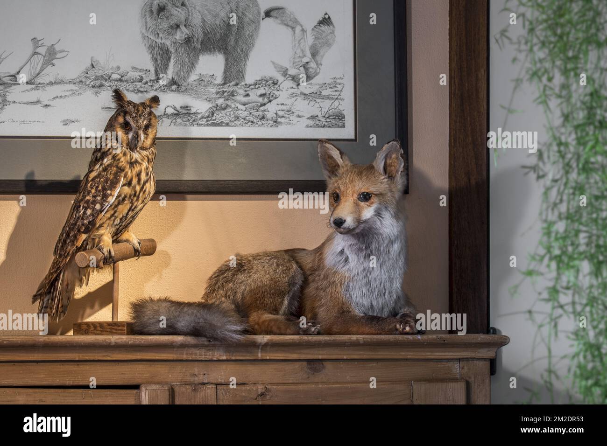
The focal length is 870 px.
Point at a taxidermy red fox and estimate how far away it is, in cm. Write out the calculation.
Location: (316, 273)
Edge pixels: (144, 334), (404, 219)
Apparent size = sqrt((404 - 144)**2 + (334 - 219)**2) = 284 px
Physical size ~ 48.0 cm
Depth = focal length * physical size / apparent size = 870 * 48.0 / 284 = 147.0 cm
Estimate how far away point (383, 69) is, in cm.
171.7
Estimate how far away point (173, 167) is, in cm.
168.0
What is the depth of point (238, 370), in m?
1.39
